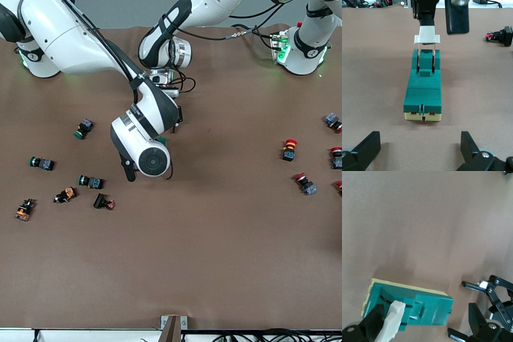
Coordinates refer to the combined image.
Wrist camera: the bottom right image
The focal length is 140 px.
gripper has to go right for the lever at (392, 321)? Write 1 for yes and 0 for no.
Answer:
0
